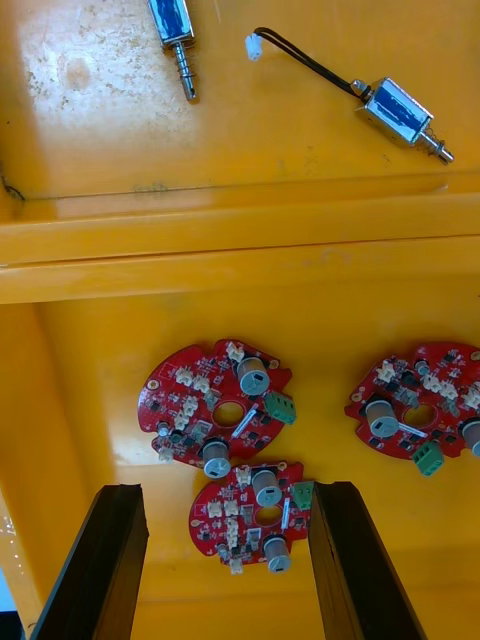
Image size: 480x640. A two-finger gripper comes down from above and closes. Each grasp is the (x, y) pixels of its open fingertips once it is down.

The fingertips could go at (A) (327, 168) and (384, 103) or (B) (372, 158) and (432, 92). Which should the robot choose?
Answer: B

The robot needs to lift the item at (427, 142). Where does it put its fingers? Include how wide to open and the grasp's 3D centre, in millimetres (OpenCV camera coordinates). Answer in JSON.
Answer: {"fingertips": [[374, 159], [428, 88]], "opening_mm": 38, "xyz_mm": [82, -89, 187]}

